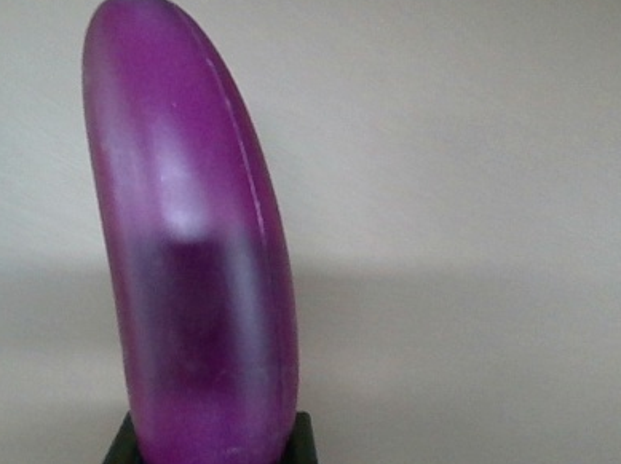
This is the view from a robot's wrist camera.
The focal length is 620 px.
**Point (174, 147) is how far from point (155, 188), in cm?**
Roughly 0.9 centimetres in a straight line.

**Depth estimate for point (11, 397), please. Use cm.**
The depth is 22.0 centimetres.

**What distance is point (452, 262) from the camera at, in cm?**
About 24.7 centimetres from the camera.

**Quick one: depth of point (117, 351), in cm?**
Its depth is about 22.6 centimetres.

